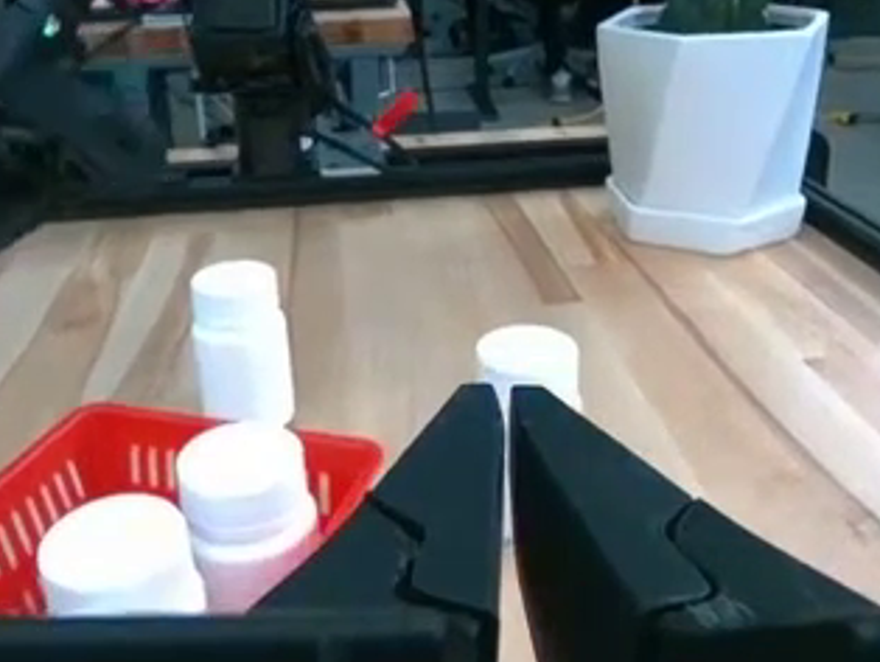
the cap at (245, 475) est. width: 1.4 inches
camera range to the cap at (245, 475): 9.9 inches
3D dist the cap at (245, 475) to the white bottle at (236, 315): 5.4 inches
